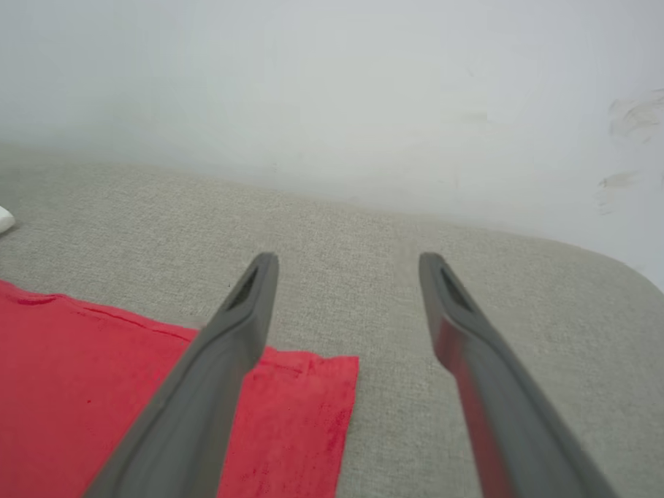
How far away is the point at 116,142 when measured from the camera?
56.3cm

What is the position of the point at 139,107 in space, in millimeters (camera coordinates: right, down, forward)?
(-281, -207, 520)

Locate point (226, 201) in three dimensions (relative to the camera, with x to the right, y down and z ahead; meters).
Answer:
(-0.105, -0.048, 0.358)

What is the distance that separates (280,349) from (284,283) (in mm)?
58

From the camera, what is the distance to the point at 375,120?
46.8 centimetres

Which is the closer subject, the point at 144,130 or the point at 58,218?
the point at 58,218

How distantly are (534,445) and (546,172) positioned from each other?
0.501 meters

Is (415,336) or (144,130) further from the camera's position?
(144,130)

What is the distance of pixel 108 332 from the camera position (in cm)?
22.3

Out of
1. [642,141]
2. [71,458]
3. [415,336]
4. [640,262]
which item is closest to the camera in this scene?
[71,458]

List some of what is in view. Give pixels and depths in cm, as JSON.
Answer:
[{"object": "pale wall", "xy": [348, 78], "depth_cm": 44.1}]

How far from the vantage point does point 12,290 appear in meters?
0.238

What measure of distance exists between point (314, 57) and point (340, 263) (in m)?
0.286

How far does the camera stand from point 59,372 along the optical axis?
0.202 metres

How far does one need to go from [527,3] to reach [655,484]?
1.416 feet

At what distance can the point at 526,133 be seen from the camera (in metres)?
0.441

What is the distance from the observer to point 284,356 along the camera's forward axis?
22.1cm

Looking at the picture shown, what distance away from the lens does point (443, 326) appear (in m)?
0.082
